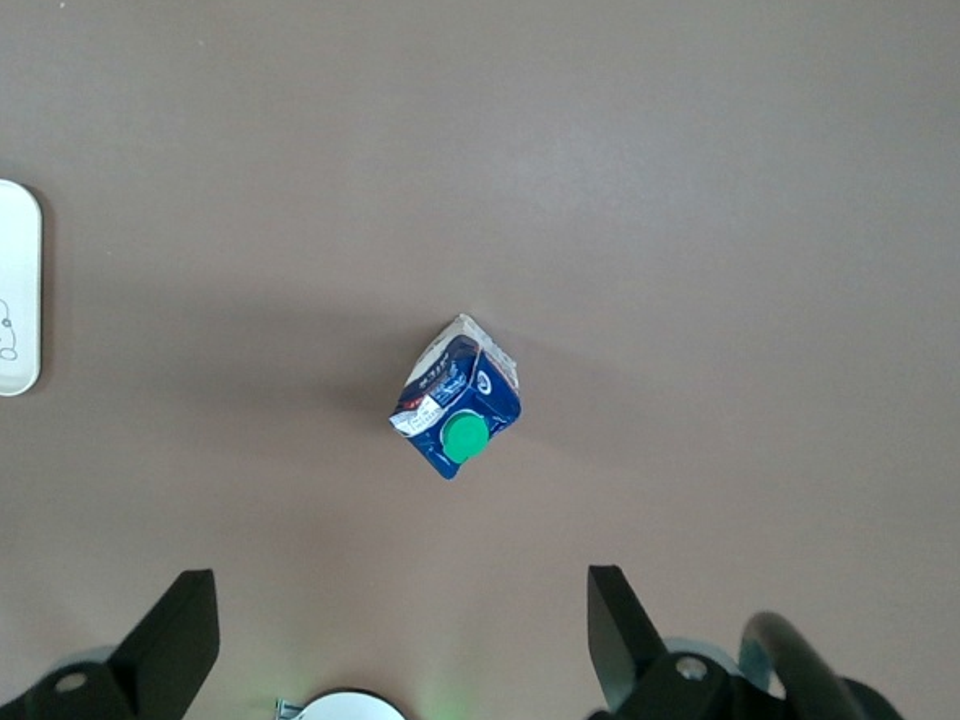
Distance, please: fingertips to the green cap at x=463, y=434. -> 272mm.
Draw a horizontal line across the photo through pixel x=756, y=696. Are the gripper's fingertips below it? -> No.
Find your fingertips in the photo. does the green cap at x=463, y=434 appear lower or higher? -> Higher.
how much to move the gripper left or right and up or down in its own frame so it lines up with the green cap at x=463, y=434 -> Right 27mm; down 31mm.
